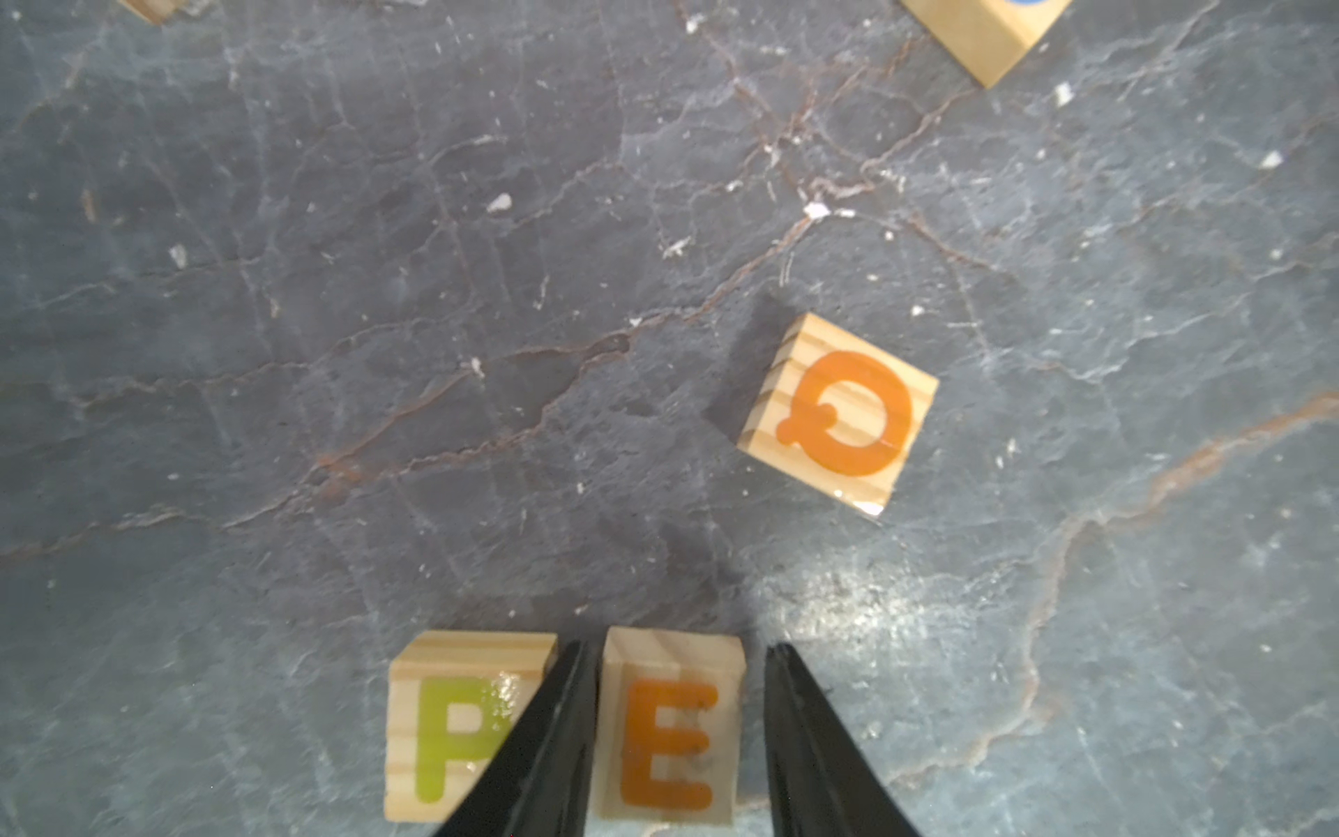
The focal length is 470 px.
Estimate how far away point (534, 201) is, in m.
0.105
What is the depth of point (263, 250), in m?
0.103
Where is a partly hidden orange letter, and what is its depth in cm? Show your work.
Pixel: (648, 739)
Opposite edges: (624, 742), (708, 747)
Size in the image = sqrt((708 - 624)^2 + (747 - 742)^2) = 84 px
Real size: about 1.7 cm
Distance from the camera = focal length * real size / size in the image = 470 * 1.7 / 84 = 9.5 cm
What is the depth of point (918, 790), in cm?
10.8
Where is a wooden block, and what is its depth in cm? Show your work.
Pixel: (671, 678)
Opposite edges: (598, 721), (739, 732)
Size in the image = sqrt((739 - 598)^2 + (732 - 721)^2) = 141 px
Real size: about 2.8 cm
Distance from the camera = focal length * real size / size in the image = 470 * 2.8 / 141 = 9.3 cm
